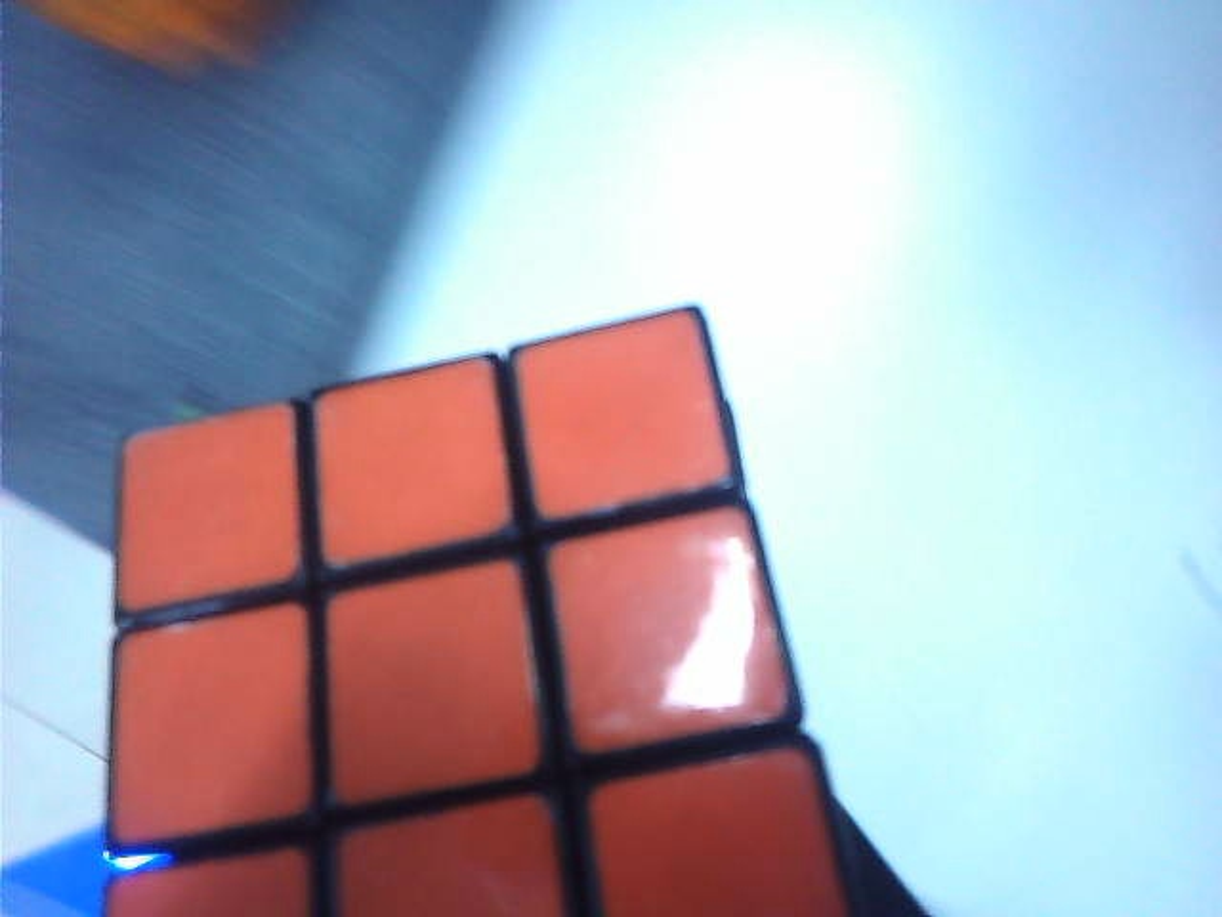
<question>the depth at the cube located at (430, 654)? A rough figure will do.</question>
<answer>It's roughly 0.08 m from the lens.</answer>
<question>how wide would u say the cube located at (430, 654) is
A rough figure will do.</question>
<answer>It's about 0.02 m across.</answer>
